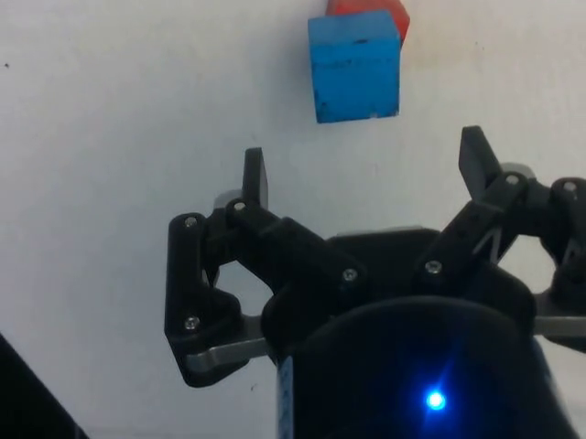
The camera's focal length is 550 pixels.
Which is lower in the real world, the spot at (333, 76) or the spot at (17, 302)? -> spot at (17, 302)
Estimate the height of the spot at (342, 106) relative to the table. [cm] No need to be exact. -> 10
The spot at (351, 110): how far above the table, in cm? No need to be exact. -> 10
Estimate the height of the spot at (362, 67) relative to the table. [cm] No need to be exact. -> 10
